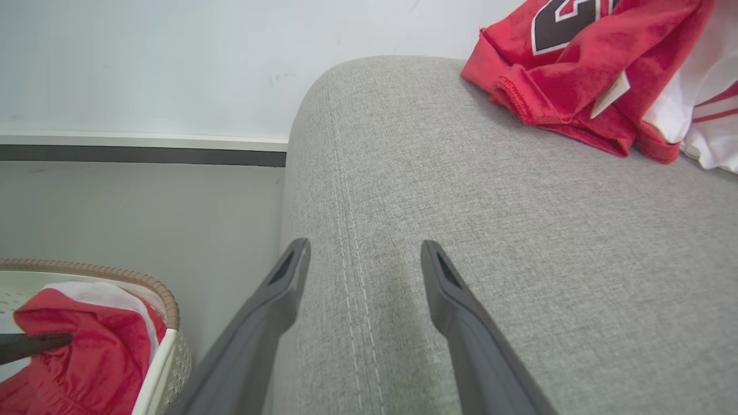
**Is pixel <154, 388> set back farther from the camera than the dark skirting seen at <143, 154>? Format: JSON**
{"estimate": false}

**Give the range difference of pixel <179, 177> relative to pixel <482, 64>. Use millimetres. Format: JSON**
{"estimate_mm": 368}

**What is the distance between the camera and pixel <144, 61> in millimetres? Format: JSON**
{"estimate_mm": 454}

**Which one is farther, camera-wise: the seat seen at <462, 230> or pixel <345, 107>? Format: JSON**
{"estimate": "pixel <345, 107>"}

